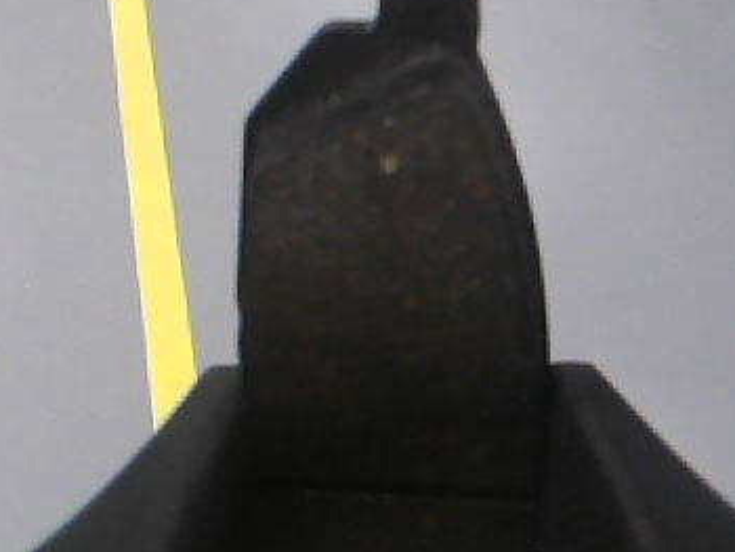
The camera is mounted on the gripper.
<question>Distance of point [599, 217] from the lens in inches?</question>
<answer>Around 63.5 in</answer>
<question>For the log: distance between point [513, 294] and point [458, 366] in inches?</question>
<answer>Around 0.4 in</answer>
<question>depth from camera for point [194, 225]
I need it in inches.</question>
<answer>Around 55.9 in</answer>
